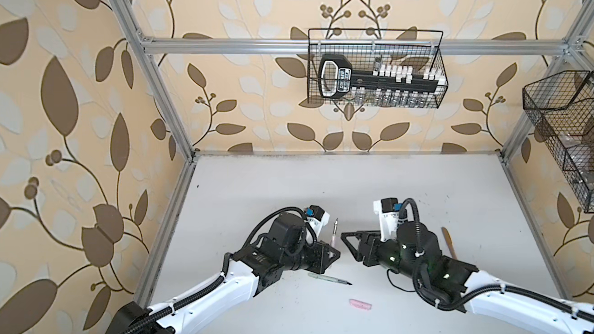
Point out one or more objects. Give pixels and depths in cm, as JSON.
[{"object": "pink pen cap", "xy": [356, 302], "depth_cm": 87.6}]
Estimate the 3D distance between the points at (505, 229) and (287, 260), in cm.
70.9
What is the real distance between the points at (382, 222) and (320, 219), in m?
0.146
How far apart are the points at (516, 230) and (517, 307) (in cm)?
58.0
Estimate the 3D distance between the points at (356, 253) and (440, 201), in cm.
50.1
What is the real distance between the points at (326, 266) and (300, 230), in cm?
15.1
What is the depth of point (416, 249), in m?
0.573
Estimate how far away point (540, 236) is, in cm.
105.8
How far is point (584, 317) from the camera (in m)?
0.443
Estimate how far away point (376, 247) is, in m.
0.690
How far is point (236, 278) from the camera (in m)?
0.554
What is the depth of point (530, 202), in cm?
114.3
